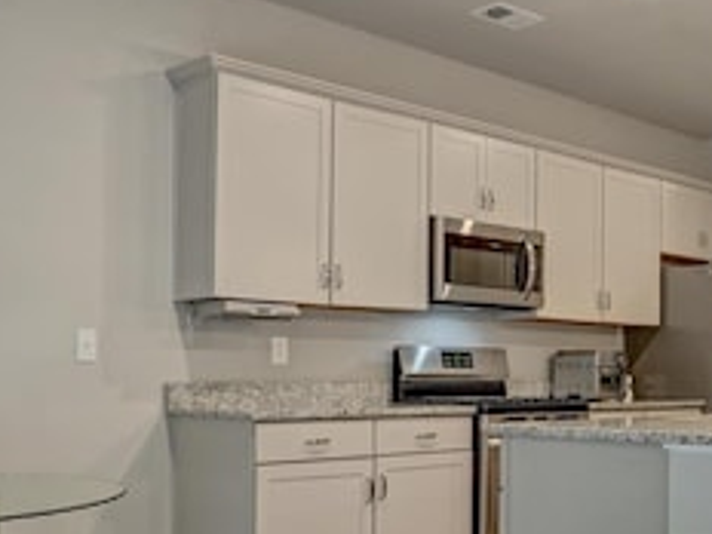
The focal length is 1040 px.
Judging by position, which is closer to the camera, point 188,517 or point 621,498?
point 621,498

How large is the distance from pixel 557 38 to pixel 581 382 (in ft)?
5.90

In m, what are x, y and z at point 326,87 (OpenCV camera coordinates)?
(-0.09, -0.74, 4.66)

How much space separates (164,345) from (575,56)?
2.55 meters

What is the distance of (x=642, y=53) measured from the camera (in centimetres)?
532

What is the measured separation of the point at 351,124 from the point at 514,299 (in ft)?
3.98

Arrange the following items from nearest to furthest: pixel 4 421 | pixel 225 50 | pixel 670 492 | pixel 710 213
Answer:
pixel 670 492 < pixel 4 421 < pixel 225 50 < pixel 710 213

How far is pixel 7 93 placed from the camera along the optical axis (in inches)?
165

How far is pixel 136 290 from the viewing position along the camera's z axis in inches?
174

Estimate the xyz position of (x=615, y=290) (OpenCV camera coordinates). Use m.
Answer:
(1.47, 0.12, 5.80)

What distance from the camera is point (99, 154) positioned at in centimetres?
438

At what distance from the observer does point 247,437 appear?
401 cm

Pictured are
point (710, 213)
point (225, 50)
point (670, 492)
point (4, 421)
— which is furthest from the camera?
point (710, 213)

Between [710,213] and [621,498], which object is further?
[710,213]

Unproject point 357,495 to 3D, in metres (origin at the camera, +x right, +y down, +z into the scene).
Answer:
(0.01, 0.93, 4.24)

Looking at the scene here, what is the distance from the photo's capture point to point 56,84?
4311mm

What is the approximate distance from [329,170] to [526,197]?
124 centimetres

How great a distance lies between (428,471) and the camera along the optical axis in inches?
177

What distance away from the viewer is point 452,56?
5555mm

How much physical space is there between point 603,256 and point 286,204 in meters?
2.07

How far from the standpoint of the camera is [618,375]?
19.8 ft

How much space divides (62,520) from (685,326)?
3597mm

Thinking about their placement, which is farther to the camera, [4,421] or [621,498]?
[4,421]
